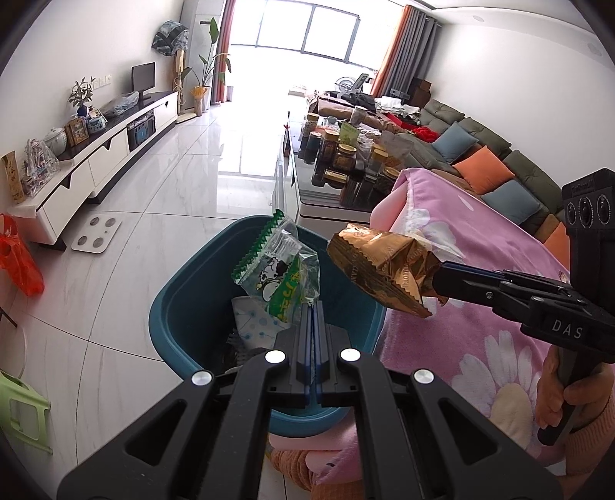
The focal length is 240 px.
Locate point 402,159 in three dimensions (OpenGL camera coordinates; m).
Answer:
(0.451, 0.436, -1.038)

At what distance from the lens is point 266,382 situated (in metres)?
0.068

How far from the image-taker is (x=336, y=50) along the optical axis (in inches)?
133.36

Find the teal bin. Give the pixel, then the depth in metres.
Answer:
(185, 304), 0.190 metres

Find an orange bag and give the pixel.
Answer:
(19, 258)

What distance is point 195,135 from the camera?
6.291 feet

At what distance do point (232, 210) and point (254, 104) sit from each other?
2692 mm

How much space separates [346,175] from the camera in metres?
0.996

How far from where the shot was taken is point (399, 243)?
0.127 m

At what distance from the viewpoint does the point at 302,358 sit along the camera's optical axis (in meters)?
0.082

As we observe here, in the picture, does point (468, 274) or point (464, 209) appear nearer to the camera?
point (468, 274)

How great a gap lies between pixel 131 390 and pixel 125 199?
3.712ft

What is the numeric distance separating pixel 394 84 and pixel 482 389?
152.26 inches

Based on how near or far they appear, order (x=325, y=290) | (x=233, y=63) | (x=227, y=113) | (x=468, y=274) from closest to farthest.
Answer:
(x=468, y=274)
(x=325, y=290)
(x=227, y=113)
(x=233, y=63)

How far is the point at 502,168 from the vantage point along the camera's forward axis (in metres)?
1.317

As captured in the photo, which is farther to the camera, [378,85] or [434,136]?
[378,85]

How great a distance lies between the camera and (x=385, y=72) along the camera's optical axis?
8.772ft

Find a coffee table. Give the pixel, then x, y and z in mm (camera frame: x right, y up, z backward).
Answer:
[304, 192], at (-21, 203, -848)

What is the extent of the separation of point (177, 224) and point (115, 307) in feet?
1.815

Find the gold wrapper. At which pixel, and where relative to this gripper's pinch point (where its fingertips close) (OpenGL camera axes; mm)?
(384,269), offset (40, 24, 9)

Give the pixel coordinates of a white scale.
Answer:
[96,235]

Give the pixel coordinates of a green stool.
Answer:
(19, 408)

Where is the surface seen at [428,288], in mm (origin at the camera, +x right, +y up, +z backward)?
(76, -26, -138)
